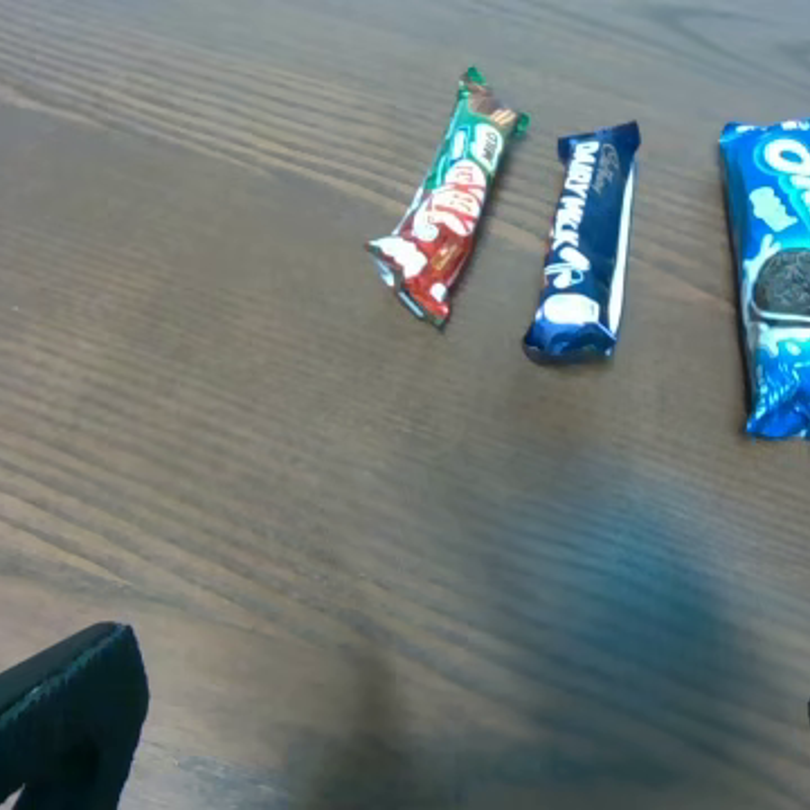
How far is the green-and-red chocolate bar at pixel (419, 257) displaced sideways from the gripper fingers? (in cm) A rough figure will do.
2 to the left
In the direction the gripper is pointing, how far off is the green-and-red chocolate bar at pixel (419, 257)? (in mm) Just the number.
191
